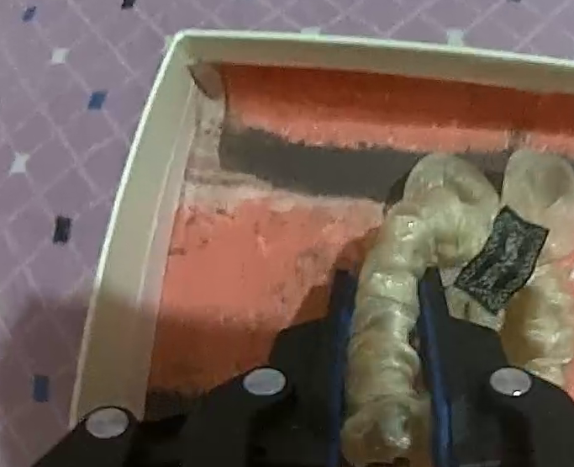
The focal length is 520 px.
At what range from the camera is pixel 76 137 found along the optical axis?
0.554ft

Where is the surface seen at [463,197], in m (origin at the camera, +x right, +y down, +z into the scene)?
(0.045, -0.009, 0.126)

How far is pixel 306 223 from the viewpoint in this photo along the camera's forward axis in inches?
5.82

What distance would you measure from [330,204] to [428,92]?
43mm

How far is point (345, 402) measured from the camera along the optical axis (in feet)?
0.291

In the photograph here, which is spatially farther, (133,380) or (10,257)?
(10,257)

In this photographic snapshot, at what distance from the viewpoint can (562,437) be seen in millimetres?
63

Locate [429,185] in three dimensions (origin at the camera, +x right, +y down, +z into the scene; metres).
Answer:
(0.036, -0.012, 0.129)

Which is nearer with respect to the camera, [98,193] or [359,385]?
[359,385]

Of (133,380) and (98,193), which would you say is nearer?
(133,380)

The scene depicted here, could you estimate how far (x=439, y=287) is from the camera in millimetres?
106

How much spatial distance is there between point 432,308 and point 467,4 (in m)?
0.128

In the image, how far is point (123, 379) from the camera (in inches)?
4.84

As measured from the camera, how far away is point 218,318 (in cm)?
14.0

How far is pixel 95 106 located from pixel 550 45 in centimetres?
16.7

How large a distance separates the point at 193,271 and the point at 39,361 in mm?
58

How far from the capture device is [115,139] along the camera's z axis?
6.55 inches
